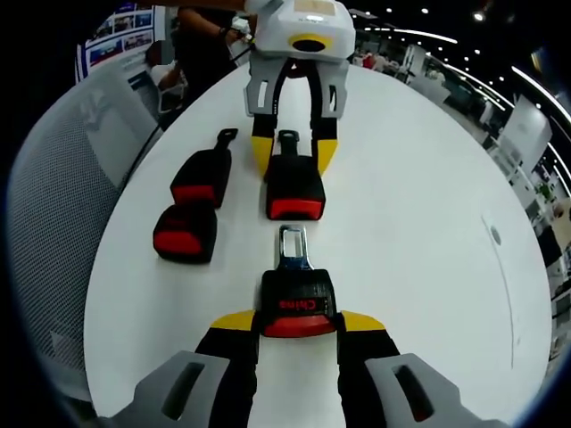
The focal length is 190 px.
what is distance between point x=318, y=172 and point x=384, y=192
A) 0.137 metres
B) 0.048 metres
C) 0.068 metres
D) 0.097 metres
D
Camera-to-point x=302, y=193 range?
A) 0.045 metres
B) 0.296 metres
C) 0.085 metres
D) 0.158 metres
D
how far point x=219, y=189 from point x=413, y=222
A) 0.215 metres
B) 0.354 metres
A
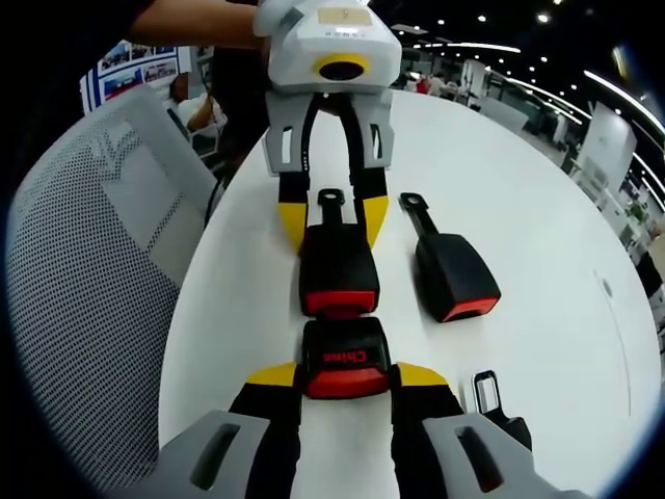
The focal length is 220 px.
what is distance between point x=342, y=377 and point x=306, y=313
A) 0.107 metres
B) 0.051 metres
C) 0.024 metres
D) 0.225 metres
B
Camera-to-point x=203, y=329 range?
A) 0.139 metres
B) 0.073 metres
A
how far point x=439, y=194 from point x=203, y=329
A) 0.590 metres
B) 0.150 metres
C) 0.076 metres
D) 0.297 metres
D
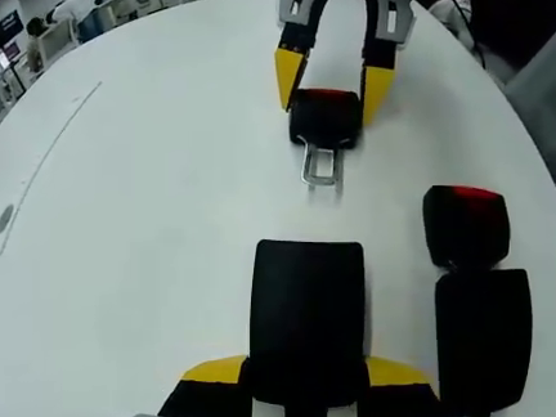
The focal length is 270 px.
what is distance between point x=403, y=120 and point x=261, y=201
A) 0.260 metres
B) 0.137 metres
B
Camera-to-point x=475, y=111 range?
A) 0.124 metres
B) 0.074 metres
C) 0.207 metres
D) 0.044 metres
C
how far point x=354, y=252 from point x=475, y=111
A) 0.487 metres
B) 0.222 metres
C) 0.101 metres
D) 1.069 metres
B
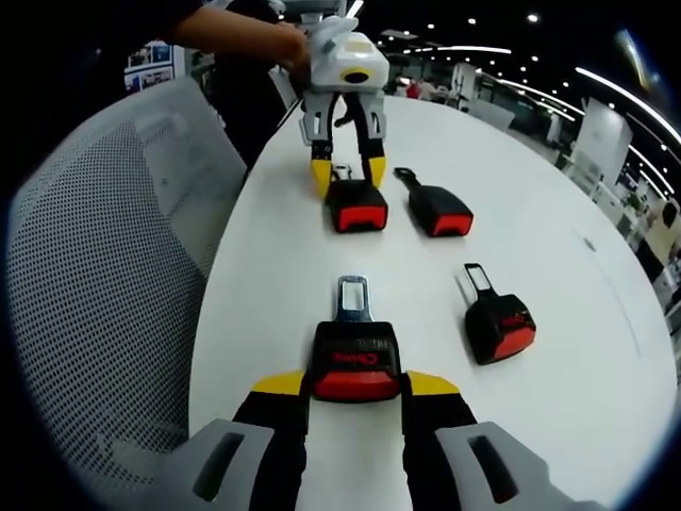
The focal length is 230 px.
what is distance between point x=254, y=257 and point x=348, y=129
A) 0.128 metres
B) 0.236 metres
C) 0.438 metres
C
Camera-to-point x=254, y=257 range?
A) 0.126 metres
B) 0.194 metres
B
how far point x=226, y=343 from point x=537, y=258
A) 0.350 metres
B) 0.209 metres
A
